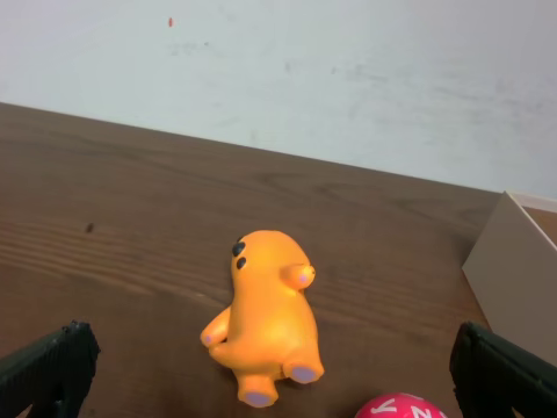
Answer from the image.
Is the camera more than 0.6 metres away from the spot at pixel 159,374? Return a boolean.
false
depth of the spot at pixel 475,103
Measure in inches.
I'd estimate 21.9 inches.
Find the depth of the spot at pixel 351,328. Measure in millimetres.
Looks like 325 millimetres.
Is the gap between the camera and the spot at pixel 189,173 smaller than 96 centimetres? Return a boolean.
true
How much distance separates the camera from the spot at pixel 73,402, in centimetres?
Estimated at 8.5 centimetres.
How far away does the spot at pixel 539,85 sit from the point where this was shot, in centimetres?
Its depth is about 53.9 centimetres.
